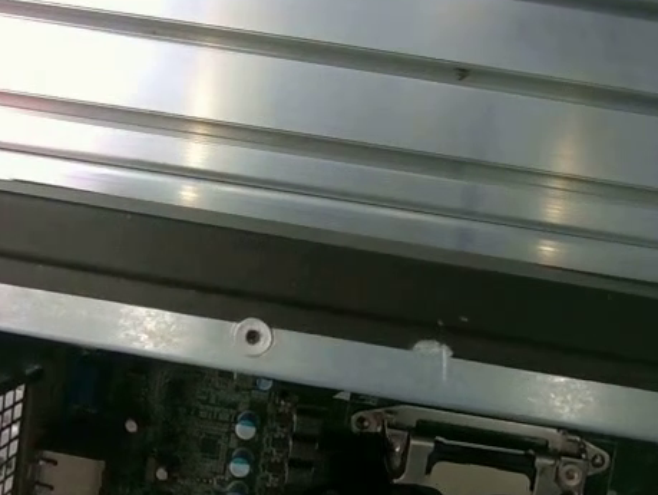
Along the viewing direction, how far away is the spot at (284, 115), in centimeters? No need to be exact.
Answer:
25 centimeters
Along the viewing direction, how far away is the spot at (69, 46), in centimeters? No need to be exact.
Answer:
24 centimeters
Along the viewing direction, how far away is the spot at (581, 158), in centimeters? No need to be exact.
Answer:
25 centimeters
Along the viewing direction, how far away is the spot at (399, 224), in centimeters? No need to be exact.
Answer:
25 centimeters
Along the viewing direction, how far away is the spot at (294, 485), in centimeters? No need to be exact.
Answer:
23 centimeters
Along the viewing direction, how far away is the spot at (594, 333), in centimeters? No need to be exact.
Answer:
7 centimeters
